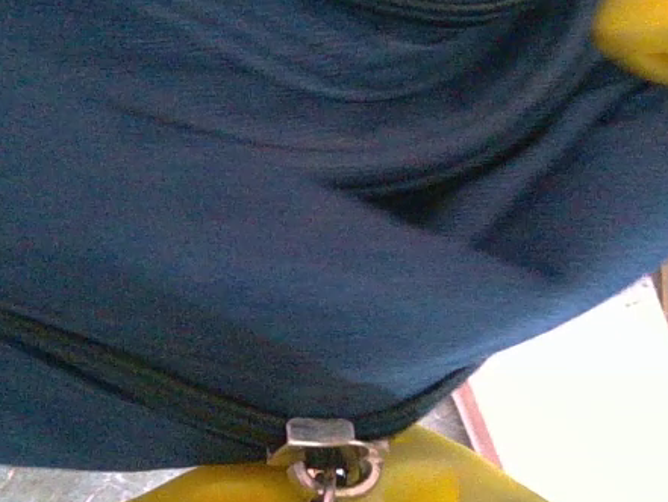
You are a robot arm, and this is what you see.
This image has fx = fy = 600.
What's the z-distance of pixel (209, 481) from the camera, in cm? 7.3cm
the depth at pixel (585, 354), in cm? 23.2cm
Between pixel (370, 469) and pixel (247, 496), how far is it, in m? 0.015m
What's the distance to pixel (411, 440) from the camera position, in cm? 8.2cm
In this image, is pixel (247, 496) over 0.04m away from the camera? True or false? true
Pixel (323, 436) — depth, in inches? 3.1in
